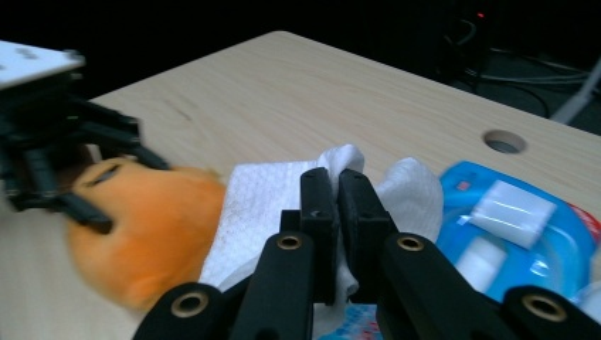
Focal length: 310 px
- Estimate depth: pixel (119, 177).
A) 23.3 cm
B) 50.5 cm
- A)
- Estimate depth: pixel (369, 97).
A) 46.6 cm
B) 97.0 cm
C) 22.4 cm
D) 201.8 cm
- A)
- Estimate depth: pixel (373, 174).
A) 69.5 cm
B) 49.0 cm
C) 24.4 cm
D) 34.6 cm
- D)
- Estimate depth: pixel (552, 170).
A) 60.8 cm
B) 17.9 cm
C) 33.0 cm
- C)
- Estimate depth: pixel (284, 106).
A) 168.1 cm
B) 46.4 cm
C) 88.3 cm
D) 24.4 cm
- B)
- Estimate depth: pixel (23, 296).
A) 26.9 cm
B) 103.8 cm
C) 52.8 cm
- A)
